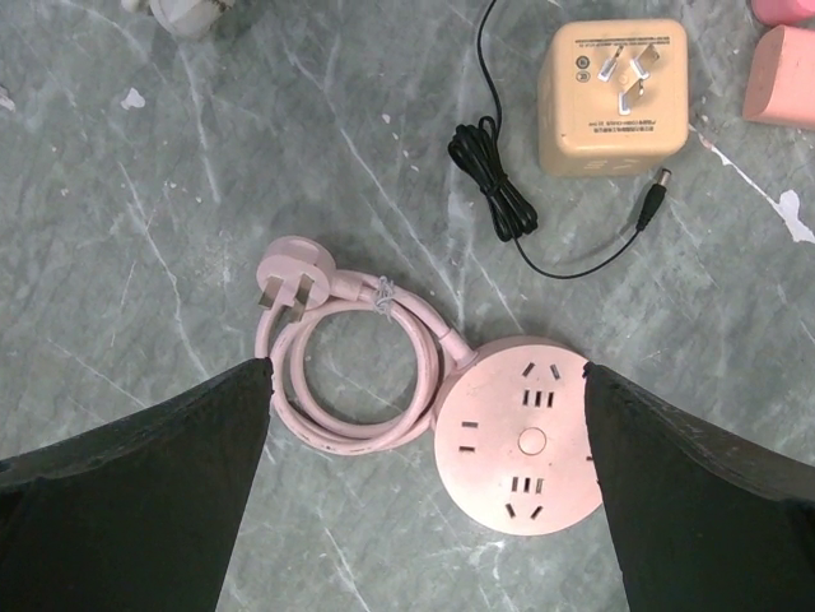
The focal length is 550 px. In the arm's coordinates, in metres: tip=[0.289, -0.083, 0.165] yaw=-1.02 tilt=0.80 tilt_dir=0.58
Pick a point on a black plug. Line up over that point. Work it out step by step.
Black plug: at (653, 200)
Where the gripper would land: (445, 318)
Error right in the picture ≈ 0.108 m
Error up in the picture ≈ 0.063 m
Picture right, in the arm's axes = (cos(yaw), sin(yaw)) = (cos(-1.02), sin(-1.02)) = (0.523, -0.852)
Picture up, in the arm's axes = (-sin(yaw), cos(yaw)) = (0.852, 0.523)
Move = error right * picture right + error up * picture up = 0.108 * (0.523, -0.852) + 0.063 * (0.852, 0.523) = (0.110, -0.059) m
New position = tip + move = (0.289, -0.083) + (0.110, -0.059) = (0.399, -0.142) m
Distance to move = sqrt(0.110^2 + (-0.059)^2) = 0.125 m
Lined up to begin with (within 0.02 m)? 0.125 >= 0.02, so no
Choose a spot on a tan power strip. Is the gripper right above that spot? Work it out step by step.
Tan power strip: at (616, 64)
Where the gripper would land: (445, 318)
Error right in the picture ≈ 0.072 m
Error up in the picture ≈ 0.113 m
Picture right, in the arm's axes = (cos(yaw), sin(yaw)) = (cos(-1.02), sin(-1.02)) = (0.523, -0.852)
Picture up, in the arm's axes = (-sin(yaw), cos(yaw)) = (0.852, 0.523)
Move = error right * picture right + error up * picture up = 0.072 * (0.523, -0.852) + 0.113 * (0.852, 0.523) = (0.134, -0.002) m
New position = tip + move = (0.289, -0.083) + (0.134, -0.002) = (0.423, -0.085) m
Distance to move = sqrt(0.134^2 + (-0.002)^2) = 0.134 m
Lined up (within 0.02 m)? 0.134 >= 0.02, so no
